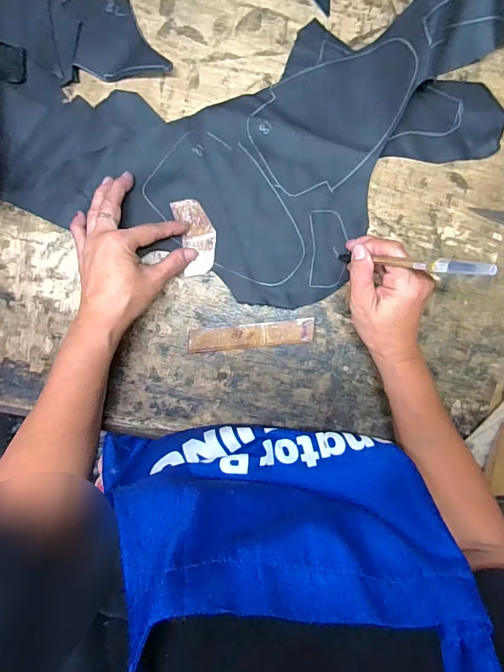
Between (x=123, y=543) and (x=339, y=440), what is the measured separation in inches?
7.03

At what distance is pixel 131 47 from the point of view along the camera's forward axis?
1.232 feet

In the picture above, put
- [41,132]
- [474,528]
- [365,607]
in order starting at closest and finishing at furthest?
[365,607] → [474,528] → [41,132]

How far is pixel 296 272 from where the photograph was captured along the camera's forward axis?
1.286ft

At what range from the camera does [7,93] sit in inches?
14.08

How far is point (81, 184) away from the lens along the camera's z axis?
37.6 cm

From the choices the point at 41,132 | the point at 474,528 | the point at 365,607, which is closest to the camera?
the point at 365,607

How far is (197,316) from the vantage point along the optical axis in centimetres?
39.6

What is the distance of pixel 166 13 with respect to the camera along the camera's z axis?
14.69 inches

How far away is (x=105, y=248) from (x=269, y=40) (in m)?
0.26

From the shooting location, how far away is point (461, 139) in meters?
0.38

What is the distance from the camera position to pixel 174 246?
0.38 metres

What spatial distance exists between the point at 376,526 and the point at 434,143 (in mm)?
350

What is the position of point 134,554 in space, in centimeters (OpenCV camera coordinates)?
(-7.0, 12.9, 23.4)

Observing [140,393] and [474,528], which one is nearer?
[474,528]

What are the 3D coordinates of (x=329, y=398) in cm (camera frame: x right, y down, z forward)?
(8.0, 6.4, 40.5)

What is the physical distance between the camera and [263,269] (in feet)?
1.28

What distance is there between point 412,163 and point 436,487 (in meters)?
0.30

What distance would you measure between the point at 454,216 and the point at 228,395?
0.29 meters

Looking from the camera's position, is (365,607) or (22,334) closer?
(365,607)

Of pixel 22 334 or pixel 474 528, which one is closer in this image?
pixel 474 528

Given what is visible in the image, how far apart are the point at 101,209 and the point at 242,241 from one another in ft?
0.43

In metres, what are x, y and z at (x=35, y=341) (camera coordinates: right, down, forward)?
(-0.216, 0.006, 0.394)
